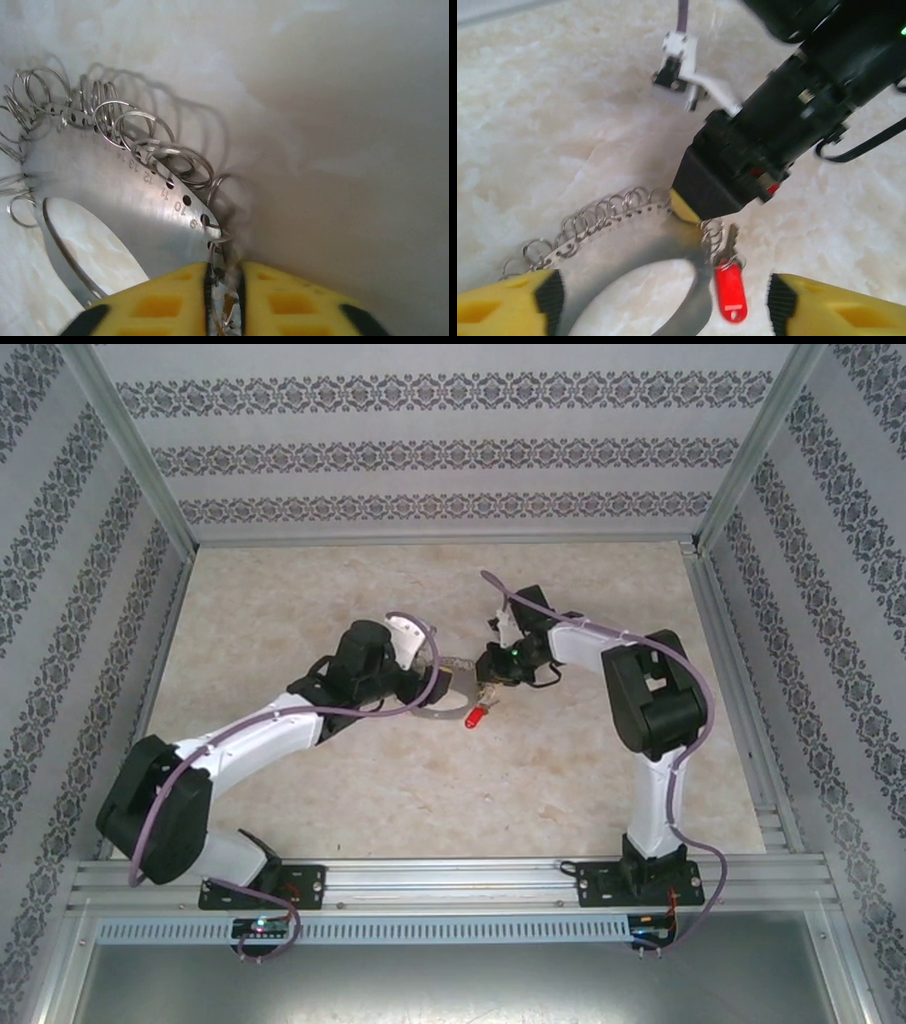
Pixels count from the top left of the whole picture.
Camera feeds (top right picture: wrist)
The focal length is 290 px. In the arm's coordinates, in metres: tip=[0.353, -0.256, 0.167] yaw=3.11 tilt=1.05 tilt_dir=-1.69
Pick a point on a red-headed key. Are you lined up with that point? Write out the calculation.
Red-headed key: pixel (730, 291)
Going straight down, the gripper lands at: (634, 335)
Error right in the picture ≈ 0.077 m
Error up in the picture ≈ 0.033 m
Picture right, in the arm's axes = (cos(yaw), sin(yaw)) = (cos(3.11), sin(3.11)) = (-1.000, 0.032)
Picture up, in the arm's axes = (-sin(yaw), cos(yaw)) = (-0.032, -1.000)
Move = error right × picture right + error up × picture up = 0.077 × (-1.000, 0.032) + 0.033 × (-0.032, -1.000) = (-0.078, -0.031) m
Target = tip + move = (0.353, -0.256) + (-0.078, -0.031) = (0.275, -0.287) m
Length of the move = √((-0.078)² + (-0.031)²) = 0.084 m
Lined up (within 0.02 m)? 0.084 ≥ 0.02, so no
